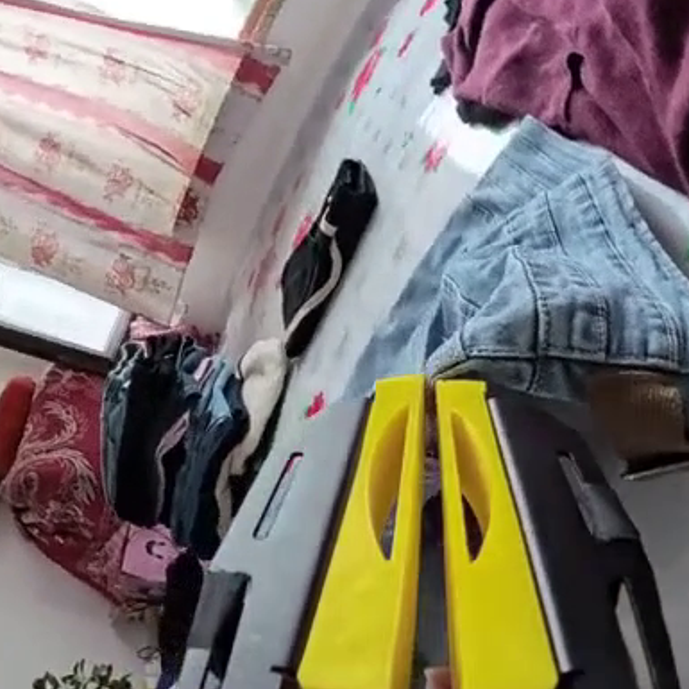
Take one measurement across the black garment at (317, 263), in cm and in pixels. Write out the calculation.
Actual span ~ 47.2 cm
Edge pixels: (285, 329), (365, 168)
Apparent span = sqrt((365 - 285)**2 + (329 - 168)**2) = 180 px
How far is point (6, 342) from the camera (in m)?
2.164
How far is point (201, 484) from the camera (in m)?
1.292
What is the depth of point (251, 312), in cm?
221.0
